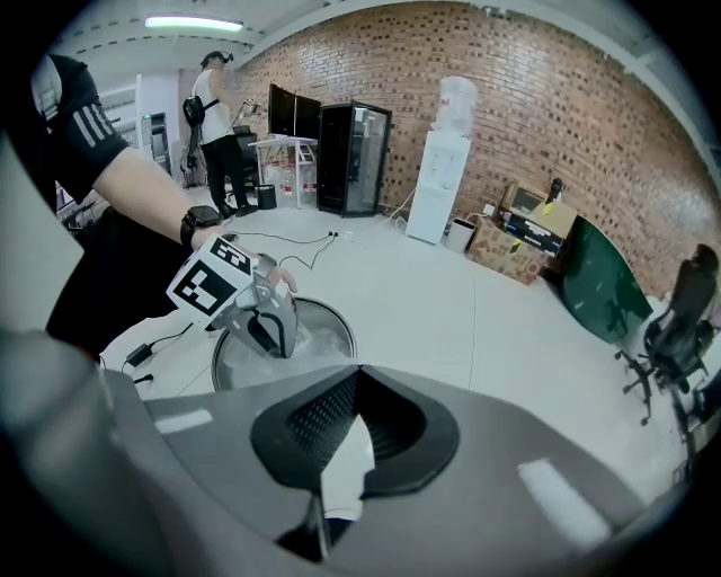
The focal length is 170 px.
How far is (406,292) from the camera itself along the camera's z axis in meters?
0.85

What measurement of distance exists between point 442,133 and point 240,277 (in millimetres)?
1409

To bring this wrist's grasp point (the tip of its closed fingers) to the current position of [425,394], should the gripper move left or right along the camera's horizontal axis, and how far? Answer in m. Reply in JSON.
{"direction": "right", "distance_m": 0.037}

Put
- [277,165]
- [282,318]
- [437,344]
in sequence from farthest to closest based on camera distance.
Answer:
[277,165] → [437,344] → [282,318]

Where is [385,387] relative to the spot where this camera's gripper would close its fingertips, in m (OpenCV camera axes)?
(0.020, 0.003, -0.025)

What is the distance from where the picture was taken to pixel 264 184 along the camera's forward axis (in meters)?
1.76

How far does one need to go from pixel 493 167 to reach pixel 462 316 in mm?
1371

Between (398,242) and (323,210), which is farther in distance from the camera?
(323,210)

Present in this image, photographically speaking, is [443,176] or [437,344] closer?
[437,344]

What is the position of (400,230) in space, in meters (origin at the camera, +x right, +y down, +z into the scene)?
(0.366, -0.483, 1.522)

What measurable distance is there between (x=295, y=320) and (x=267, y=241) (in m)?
1.12

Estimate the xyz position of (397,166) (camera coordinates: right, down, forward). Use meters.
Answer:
(0.362, -1.169, 1.498)

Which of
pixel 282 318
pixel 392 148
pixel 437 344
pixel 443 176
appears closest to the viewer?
pixel 282 318

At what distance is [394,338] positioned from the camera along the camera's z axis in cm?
63.4

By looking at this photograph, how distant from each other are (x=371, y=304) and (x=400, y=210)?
1.33 metres

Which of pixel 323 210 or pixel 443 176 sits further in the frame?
pixel 323 210

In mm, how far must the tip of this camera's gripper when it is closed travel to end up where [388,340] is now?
553

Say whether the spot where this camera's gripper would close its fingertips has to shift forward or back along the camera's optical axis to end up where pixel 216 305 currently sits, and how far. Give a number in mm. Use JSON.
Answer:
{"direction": "forward", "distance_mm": 43}

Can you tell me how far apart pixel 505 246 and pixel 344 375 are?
1497 mm

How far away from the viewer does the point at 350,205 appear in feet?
5.30

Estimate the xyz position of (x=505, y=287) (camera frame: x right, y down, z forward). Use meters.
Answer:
(1.026, 0.040, 0.997)

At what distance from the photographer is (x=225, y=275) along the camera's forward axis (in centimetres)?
14.3

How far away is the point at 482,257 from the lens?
1.18m

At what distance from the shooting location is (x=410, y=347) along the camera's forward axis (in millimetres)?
607

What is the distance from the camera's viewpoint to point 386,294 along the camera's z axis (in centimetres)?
82.2

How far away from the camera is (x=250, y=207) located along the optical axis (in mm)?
1573

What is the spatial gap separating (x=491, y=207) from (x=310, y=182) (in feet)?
6.33
